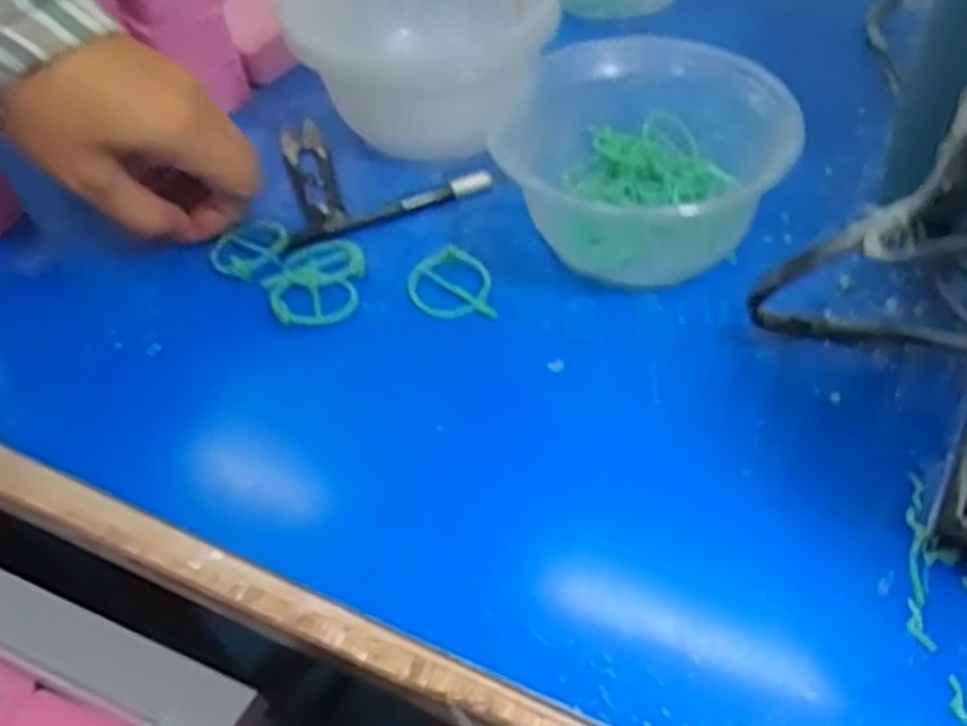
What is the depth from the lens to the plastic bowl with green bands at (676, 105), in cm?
39.8
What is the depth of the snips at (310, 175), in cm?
43.3
